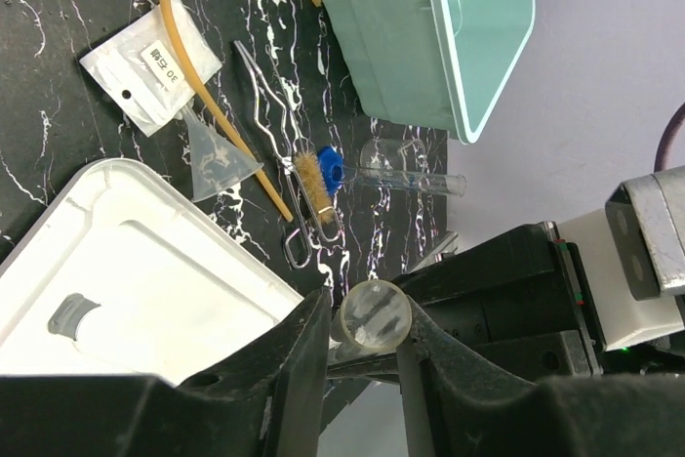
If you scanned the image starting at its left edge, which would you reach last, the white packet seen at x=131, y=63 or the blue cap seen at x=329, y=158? The blue cap
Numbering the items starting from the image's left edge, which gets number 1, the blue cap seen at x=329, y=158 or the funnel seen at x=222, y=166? The funnel
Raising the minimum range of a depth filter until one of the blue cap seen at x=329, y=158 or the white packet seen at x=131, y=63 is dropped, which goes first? The white packet
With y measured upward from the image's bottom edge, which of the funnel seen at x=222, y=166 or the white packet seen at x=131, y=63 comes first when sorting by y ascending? The funnel
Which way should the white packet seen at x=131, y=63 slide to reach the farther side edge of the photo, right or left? Right
